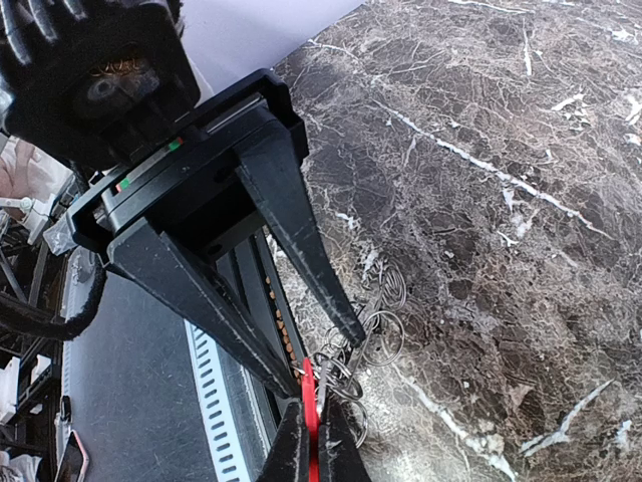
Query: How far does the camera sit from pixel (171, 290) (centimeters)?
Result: roughly 10 cm
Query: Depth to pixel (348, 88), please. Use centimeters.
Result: roughly 40 cm
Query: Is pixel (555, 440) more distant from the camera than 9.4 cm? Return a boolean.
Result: true
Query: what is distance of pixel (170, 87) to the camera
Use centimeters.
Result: roughly 6 cm
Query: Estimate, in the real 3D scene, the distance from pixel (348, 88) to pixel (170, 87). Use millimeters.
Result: roughly 376 mm
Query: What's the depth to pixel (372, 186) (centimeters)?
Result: roughly 31 cm
